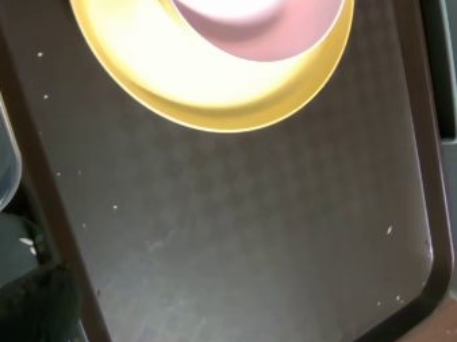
The plate @ <219, 92> on the left side of the tool?
yes
What forward advance puts the fingertips level with the plate @ <219, 92>, in m? A rough figure will do.
about 0.19 m
